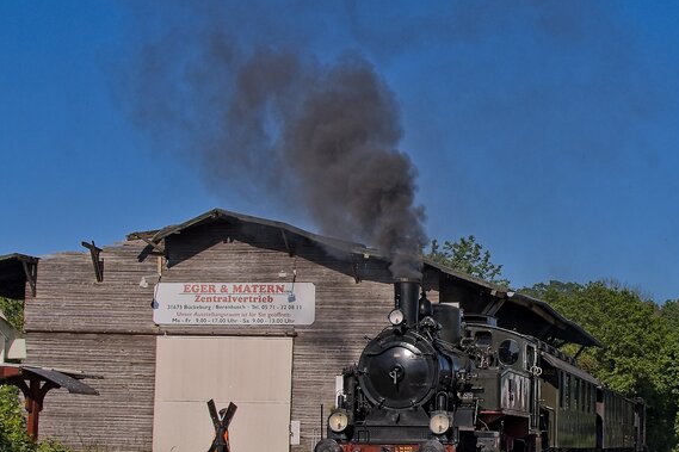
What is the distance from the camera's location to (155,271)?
31457mm

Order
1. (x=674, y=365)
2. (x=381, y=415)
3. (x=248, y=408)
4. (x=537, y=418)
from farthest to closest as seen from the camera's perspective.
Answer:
(x=674, y=365) > (x=248, y=408) > (x=537, y=418) > (x=381, y=415)

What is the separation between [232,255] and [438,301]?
19.4ft

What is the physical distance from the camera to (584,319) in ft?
247

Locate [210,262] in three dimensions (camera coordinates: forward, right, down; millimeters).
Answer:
(31035, -3288, 956)

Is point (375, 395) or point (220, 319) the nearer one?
point (375, 395)

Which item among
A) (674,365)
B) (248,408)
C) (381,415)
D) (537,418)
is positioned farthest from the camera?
(674,365)

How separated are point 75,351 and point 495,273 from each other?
132 feet

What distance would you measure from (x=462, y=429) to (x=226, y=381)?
12.2m

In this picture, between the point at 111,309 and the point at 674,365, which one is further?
the point at 674,365

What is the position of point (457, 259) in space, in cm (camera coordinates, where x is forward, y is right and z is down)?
(6787, 675, 192)

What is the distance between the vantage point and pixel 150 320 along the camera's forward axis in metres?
31.3

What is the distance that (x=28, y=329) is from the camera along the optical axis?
1270 inches

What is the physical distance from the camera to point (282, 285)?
30411 mm

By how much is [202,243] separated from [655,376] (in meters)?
23.2

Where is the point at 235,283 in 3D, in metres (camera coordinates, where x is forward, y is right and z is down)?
(30.75, -2.63, 1.47)

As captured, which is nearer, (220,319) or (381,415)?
(381,415)

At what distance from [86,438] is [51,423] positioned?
3.76 feet

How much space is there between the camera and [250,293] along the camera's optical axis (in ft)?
100

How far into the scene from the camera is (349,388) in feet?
65.4

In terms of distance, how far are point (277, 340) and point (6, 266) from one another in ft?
25.1

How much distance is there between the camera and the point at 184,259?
1231 inches

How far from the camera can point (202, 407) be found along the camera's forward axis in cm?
3058
